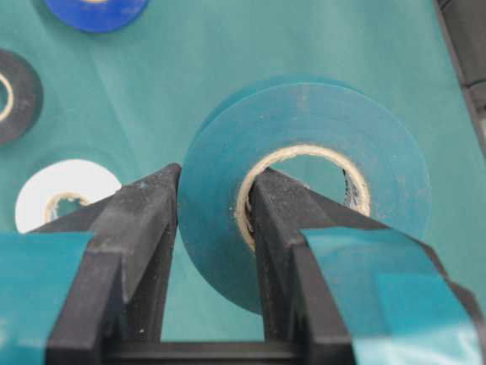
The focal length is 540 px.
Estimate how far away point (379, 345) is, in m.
0.06
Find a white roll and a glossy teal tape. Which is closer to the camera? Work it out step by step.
White roll: pixel (72, 179), depth ≈ 37.4 cm
Glossy teal tape: pixel (275, 114), depth ≈ 12.9 cm
Depths: 12.9 < 37.4
Closer: glossy teal tape
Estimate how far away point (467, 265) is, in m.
0.40
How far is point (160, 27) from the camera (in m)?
0.38
